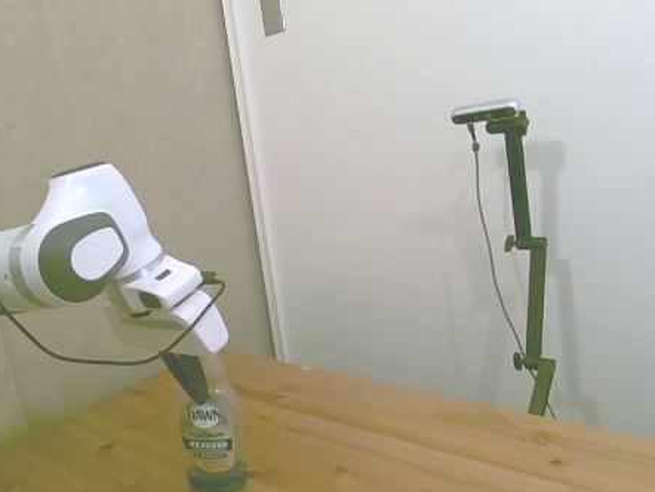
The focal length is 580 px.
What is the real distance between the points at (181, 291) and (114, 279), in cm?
8.4
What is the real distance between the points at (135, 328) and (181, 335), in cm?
9.3
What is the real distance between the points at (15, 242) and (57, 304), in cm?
7.6
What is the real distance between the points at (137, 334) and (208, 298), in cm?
14.1
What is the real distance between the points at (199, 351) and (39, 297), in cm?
19.1
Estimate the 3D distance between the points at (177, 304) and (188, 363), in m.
0.116
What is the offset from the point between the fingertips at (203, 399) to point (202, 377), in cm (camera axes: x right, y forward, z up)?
0.1, -1.9, 3.4
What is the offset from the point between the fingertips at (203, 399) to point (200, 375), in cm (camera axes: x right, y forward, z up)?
0.0, -2.2, 3.6
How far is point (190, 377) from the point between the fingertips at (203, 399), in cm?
5.3
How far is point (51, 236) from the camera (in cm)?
58.2
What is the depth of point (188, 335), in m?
0.695
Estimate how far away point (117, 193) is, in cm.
65.9
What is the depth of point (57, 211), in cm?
60.9
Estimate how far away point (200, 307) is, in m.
0.681
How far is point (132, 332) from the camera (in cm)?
77.5
